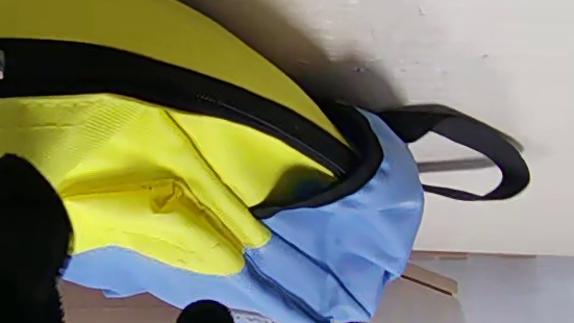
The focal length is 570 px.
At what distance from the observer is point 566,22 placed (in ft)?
0.753

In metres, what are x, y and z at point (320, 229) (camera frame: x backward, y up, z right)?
(-0.267, -0.032, 0.014)

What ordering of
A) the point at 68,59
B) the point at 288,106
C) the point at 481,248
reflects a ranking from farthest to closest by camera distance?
1. the point at 481,248
2. the point at 288,106
3. the point at 68,59

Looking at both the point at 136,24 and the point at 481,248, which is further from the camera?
the point at 481,248

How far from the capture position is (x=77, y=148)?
6.92 inches

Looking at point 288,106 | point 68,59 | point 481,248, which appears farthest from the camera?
point 481,248

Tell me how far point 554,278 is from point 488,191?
36.3 cm

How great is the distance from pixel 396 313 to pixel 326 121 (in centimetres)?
52.6

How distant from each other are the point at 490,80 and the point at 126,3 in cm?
17.3

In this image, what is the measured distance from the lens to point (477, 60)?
25.7cm

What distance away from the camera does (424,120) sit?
0.306 m

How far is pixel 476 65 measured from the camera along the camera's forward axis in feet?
0.857

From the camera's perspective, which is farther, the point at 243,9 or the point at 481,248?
the point at 481,248

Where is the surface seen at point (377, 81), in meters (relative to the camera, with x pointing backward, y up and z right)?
(-0.277, 0.037, 0.042)

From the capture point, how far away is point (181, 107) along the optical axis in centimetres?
18.1

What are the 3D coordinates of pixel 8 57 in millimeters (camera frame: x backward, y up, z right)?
(-152, 29, -78)

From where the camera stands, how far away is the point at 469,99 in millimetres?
292

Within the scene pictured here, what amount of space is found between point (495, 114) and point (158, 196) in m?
0.181

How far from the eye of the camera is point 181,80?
17.6cm

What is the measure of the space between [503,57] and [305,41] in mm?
85

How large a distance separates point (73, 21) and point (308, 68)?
126mm

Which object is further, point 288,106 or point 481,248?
point 481,248

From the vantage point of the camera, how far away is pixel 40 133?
165 millimetres
